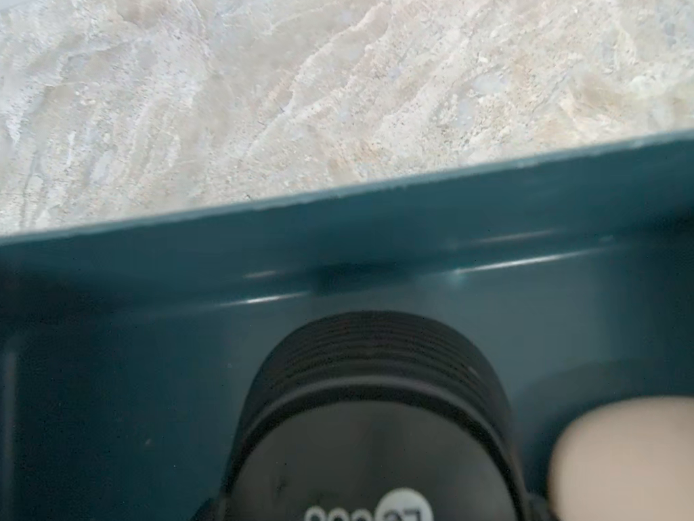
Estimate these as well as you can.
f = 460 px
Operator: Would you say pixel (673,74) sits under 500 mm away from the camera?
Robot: Yes
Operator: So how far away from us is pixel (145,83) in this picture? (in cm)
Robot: Approx. 34.8 cm
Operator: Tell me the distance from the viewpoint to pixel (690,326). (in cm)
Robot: Approx. 11.6 cm
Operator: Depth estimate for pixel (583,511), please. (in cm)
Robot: Approx. 9.6 cm
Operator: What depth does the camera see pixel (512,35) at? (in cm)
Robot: Approx. 28.7 cm
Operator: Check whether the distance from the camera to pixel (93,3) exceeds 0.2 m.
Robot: Yes
